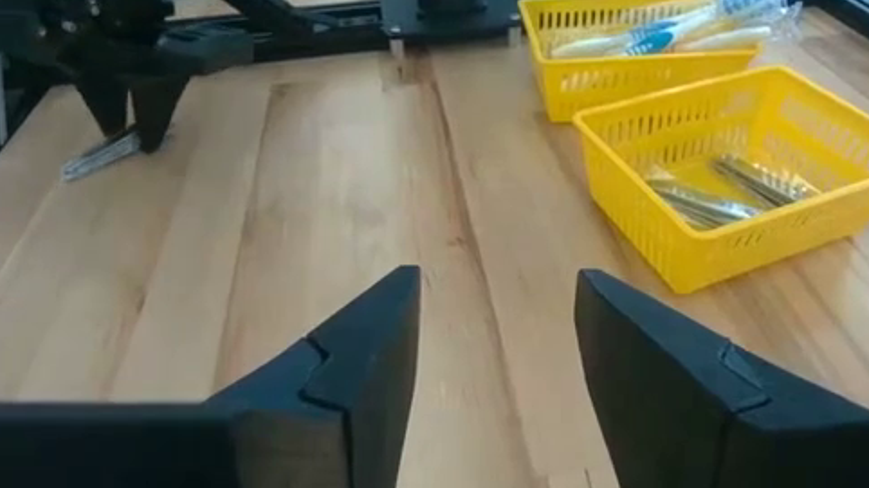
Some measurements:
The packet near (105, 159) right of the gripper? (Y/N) N
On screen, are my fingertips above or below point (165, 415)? Above.
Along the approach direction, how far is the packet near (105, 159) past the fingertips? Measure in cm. 29.8 cm.
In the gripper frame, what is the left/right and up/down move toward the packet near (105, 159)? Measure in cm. 25.9 cm to the left; 7.0 cm down.
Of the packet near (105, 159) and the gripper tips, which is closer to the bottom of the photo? The gripper tips.
